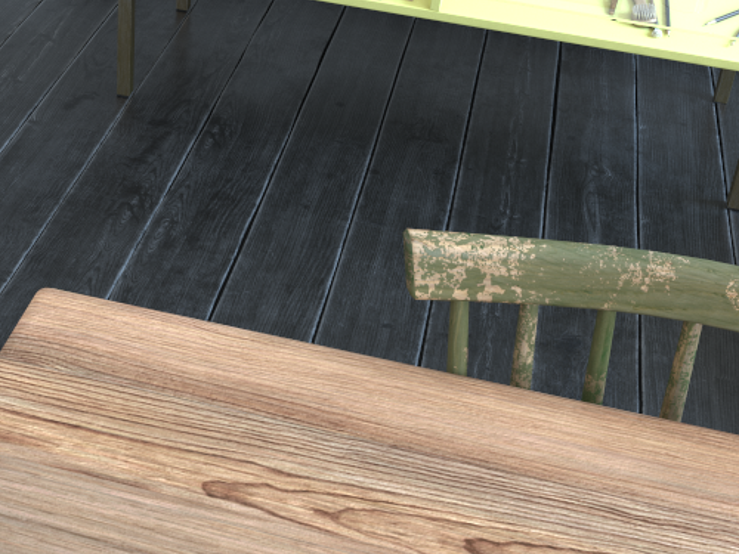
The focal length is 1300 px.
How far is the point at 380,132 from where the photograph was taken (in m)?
2.69

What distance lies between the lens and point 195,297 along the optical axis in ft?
7.25

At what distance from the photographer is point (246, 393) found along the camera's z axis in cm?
101

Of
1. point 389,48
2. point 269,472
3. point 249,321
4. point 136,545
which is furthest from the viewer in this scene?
point 389,48

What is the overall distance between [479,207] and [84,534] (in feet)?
5.56

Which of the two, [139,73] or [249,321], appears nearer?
[249,321]

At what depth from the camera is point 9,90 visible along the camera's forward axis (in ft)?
8.71

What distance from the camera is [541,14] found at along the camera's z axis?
7.88 feet

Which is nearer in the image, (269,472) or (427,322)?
(269,472)

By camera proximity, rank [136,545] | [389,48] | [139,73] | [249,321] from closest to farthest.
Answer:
[136,545]
[249,321]
[139,73]
[389,48]

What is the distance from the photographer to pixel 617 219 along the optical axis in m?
2.53

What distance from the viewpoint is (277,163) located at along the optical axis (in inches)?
101

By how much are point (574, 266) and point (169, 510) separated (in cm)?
36

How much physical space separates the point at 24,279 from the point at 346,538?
4.59ft

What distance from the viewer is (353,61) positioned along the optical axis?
291 centimetres

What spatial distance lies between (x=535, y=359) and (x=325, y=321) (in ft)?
1.14

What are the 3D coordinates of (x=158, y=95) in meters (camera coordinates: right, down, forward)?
(-0.44, -0.38, 2.70)

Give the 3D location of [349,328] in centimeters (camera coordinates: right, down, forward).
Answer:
(-3, 8, 220)

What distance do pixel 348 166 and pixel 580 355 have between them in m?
0.63

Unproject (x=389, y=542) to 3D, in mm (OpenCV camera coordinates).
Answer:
(12, 175, 921)

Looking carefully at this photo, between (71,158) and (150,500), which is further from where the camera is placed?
(71,158)

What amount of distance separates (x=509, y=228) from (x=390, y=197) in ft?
0.75

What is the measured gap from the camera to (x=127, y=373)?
39.9 inches
